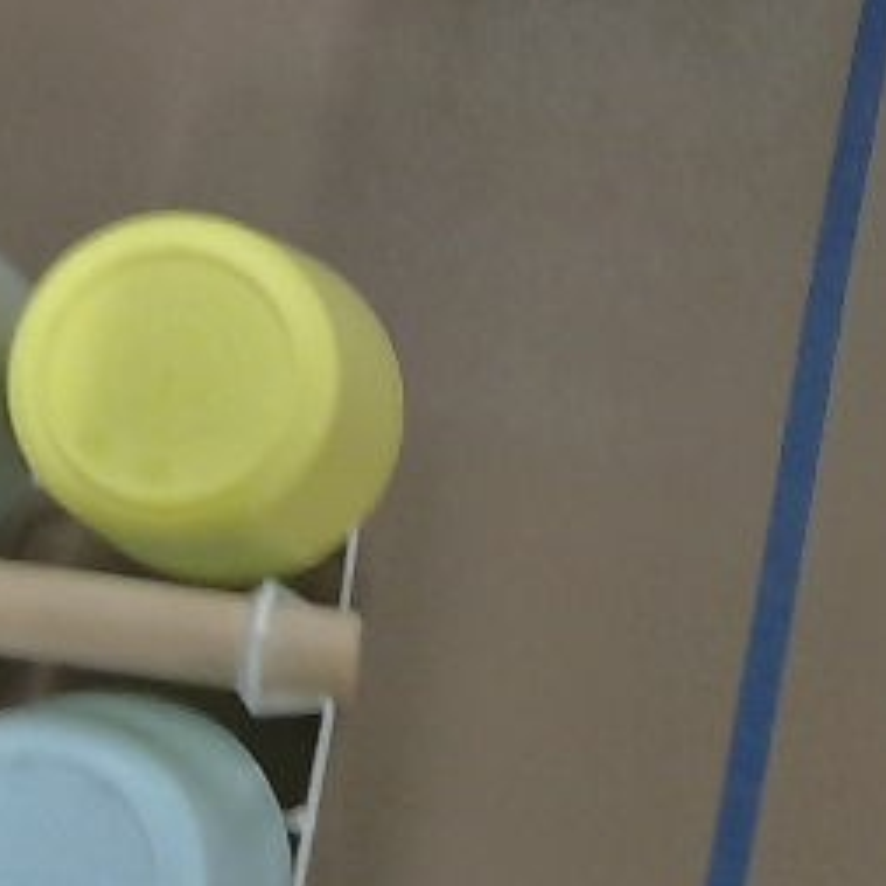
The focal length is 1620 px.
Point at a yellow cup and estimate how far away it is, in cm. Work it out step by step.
Position in the image: (208, 393)
Edges: (127, 551), (281, 244)
Apparent span = √((281 - 127)² + (551 - 244)²) = 343 px
Physical span ≈ 6.1 cm
Distance from the camera = focal length × physical span / apparent span = 1620 × 6.1 / 343 = 28.8 cm
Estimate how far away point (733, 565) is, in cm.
42.0
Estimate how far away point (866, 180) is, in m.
0.45
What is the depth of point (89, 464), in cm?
27.7
